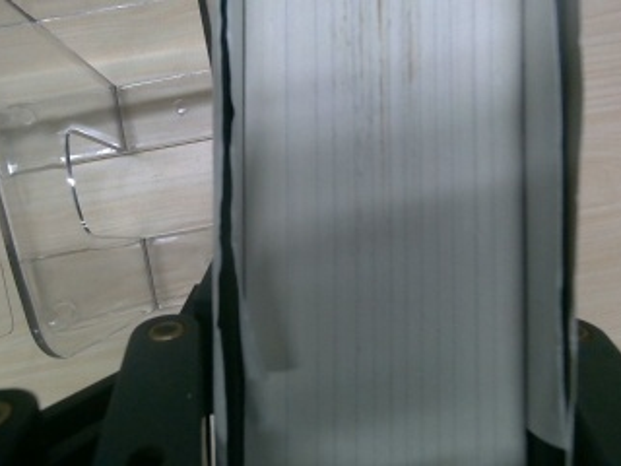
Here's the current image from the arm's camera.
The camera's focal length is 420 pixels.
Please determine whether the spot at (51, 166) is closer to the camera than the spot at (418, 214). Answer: No.
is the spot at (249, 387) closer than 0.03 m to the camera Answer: No.
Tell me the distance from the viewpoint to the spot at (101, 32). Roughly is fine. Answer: 0.25 m.
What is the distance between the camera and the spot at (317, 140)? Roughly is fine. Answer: 0.06 m.
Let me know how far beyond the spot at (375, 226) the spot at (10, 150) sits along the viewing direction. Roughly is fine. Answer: 0.19 m.
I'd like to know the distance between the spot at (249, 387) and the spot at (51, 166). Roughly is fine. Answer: 0.25 m.
